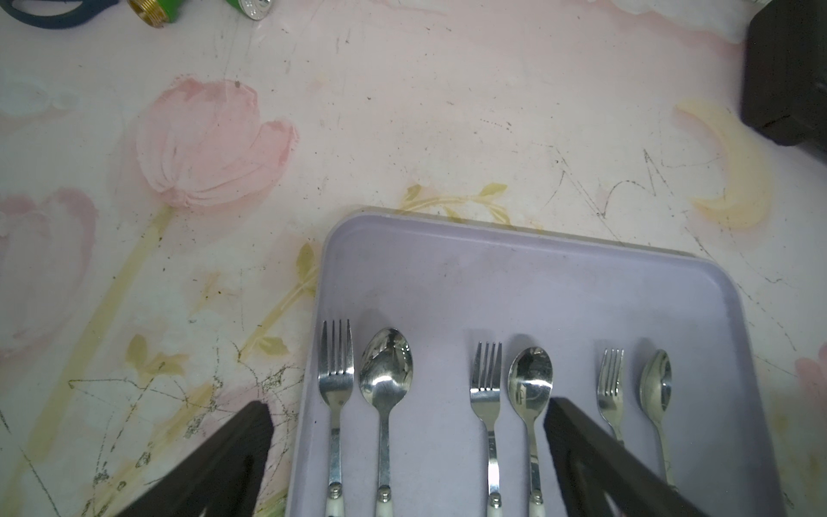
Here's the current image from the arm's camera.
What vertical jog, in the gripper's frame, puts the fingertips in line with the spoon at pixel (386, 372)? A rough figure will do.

7 cm down

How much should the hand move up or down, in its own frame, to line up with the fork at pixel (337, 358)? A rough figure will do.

7 cm down

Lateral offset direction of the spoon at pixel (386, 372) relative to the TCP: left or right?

Left

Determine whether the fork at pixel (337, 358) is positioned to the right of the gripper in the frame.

No

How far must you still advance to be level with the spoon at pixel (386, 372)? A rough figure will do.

~8 cm

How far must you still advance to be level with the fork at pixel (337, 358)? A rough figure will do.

~9 cm

